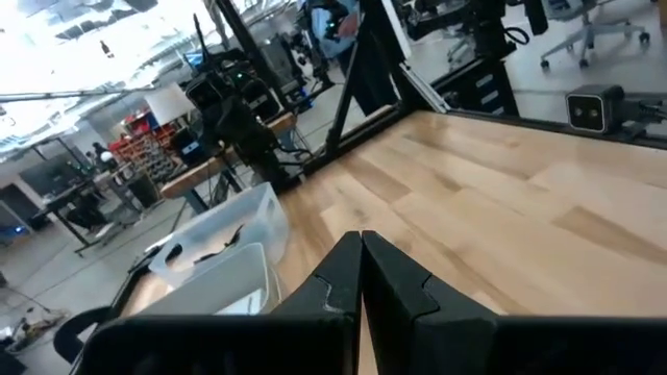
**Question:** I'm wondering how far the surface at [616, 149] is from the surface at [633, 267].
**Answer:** Roughly 169mm

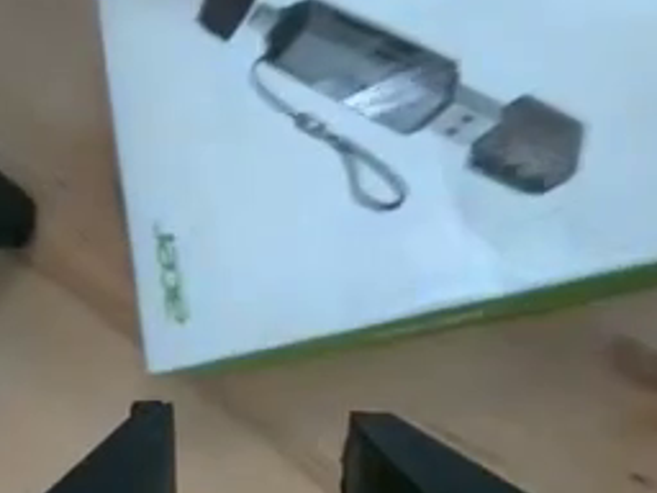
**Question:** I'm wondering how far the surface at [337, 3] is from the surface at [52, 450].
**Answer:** Roughly 131mm

